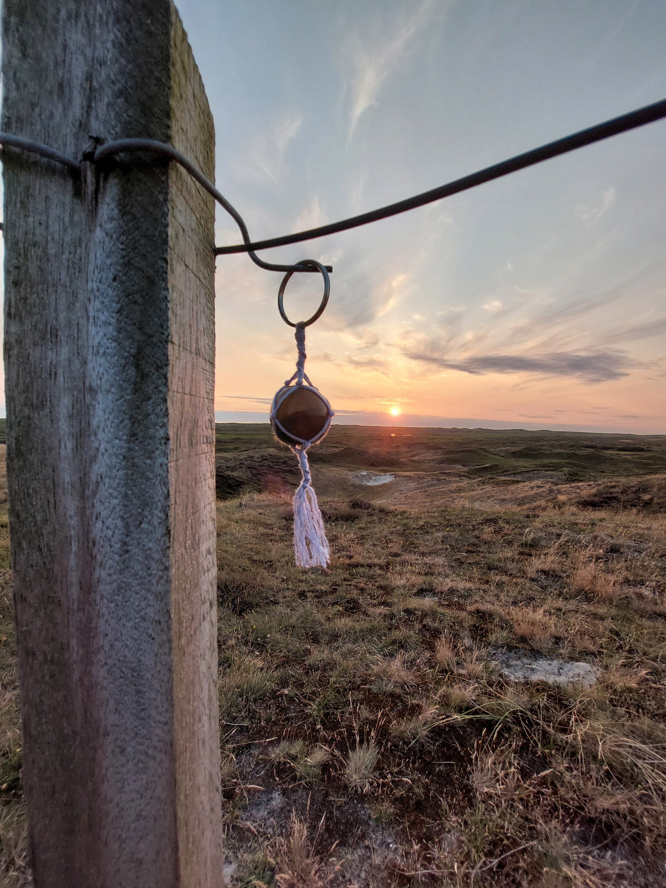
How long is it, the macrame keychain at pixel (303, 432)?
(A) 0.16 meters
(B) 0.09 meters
A
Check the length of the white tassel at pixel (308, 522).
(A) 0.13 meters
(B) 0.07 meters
B
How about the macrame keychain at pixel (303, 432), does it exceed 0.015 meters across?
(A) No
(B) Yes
B
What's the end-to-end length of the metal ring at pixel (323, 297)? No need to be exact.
0.03 meters
